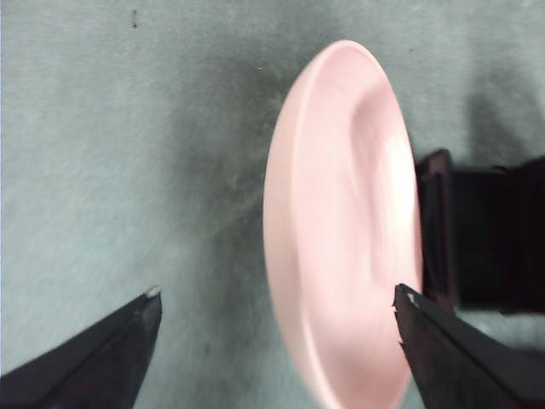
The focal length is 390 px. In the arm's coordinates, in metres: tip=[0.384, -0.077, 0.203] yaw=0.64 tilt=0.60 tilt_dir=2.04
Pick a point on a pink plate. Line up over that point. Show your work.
Pink plate: pixel (341, 221)
Where the gripper would land: (272, 297)
Gap right in the image ~ 0.052 m
Gap up in the image ~ 0.047 m
Image right, in the arm's axes = (cos(yaw), sin(yaw)) = (cos(0.64), sin(0.64)) = (0.802, 0.597)
Image up, in the arm's axes = (-sin(yaw), cos(yaw)) = (-0.597, 0.802)
Move = gap right * image right + gap up * image up = 0.052 * (0.802, 0.597) + 0.047 * (-0.597, 0.802) = (0.014, 0.069) m
Target = tip + move = (0.384, -0.077) + (0.014, 0.069) = (0.398, -0.008) m
Distance to move = sqrt(0.014**2 + 0.069**2) = 0.070 m
Already lined up (within 0.02 m)? 0.070 >= 0.02, so no
